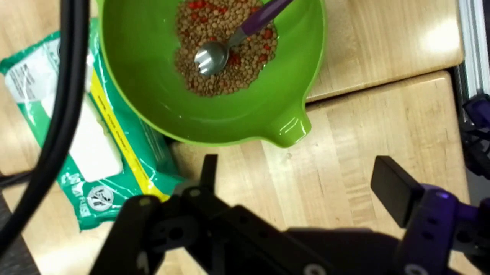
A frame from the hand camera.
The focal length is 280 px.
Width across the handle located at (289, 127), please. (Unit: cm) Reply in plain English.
Somewhere near 3.7 cm.

